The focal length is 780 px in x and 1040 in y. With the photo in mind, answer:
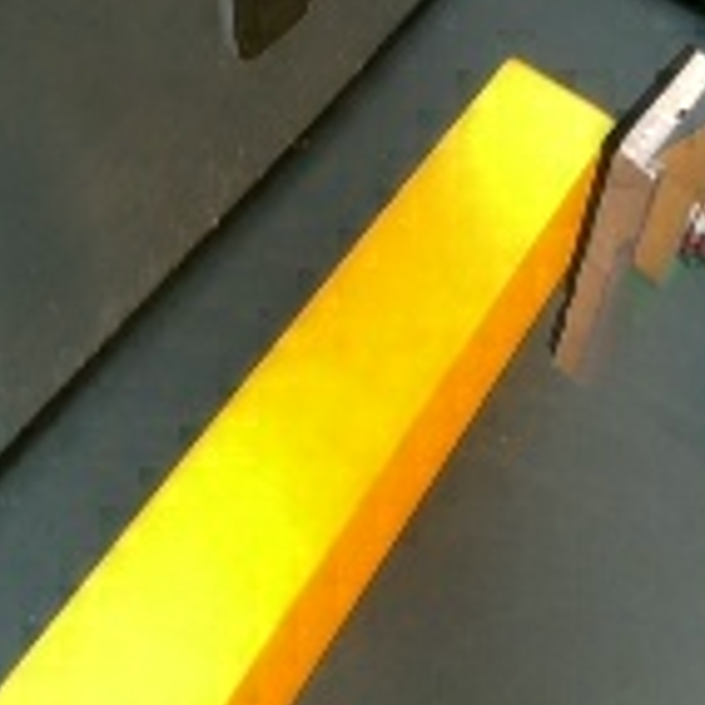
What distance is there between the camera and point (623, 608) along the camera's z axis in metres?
0.197

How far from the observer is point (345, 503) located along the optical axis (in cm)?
17.2

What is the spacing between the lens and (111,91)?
0.752ft

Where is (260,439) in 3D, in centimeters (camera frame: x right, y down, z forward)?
(-2.1, 1.5, 18.0)

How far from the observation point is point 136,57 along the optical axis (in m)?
0.234

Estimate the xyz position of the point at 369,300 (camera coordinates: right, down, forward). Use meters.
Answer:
(0.005, -0.010, 0.198)

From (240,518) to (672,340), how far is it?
140 millimetres

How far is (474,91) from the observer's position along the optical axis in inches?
11.32

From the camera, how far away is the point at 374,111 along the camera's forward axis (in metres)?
0.284

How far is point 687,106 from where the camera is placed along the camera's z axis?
10.9 cm

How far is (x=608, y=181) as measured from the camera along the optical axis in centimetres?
11.3

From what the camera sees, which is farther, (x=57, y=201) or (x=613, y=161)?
(x=57, y=201)

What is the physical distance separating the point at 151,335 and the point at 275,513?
8.8 centimetres

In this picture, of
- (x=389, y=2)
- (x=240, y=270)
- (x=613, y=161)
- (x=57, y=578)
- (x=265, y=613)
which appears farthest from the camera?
(x=389, y=2)

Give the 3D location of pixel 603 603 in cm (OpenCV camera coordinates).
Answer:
(6.4, 4.8, 19.8)

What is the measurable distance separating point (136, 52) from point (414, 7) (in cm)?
12.5

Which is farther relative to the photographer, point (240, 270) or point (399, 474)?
point (240, 270)

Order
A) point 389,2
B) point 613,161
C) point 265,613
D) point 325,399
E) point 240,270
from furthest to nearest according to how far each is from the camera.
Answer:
point 389,2 → point 240,270 → point 325,399 → point 265,613 → point 613,161

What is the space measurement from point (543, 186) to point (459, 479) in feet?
0.214

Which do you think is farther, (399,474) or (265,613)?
(399,474)

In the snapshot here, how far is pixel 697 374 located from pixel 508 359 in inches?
2.21

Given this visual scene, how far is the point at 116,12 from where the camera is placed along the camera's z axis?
0.754 feet

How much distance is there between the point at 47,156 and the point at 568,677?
0.174 metres
